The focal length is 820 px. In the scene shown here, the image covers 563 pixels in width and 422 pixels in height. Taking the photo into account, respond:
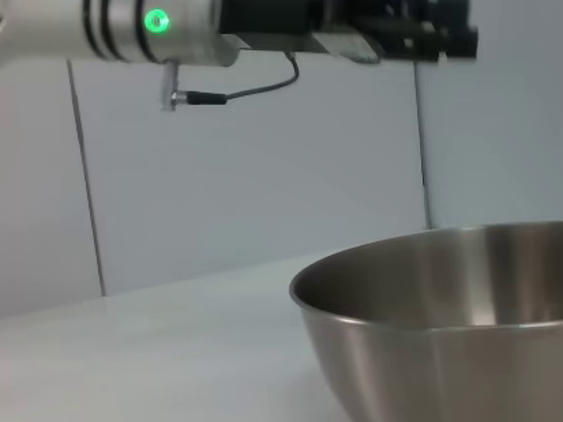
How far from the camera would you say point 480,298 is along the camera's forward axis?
0.505 m

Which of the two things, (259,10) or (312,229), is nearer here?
(259,10)

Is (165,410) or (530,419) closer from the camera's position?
(530,419)

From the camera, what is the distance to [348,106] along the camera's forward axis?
975 mm

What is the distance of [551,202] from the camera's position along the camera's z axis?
0.824 m

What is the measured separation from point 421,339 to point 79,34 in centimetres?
31.3

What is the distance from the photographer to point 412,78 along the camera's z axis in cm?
100.6

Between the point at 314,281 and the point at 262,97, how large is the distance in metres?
0.494

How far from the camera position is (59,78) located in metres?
0.843

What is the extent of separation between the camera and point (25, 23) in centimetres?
53.6

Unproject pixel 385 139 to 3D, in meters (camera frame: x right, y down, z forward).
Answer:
(0.126, -0.087, 0.997)

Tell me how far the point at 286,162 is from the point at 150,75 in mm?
182

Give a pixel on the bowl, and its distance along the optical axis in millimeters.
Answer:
(515,357), 332 millimeters

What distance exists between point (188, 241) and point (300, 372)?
1.202ft

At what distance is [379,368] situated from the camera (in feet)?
1.185

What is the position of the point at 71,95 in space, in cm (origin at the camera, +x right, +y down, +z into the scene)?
(-21.1, -11.6, 84.8)

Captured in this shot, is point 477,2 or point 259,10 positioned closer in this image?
point 259,10

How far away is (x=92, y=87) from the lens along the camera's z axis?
85.5cm
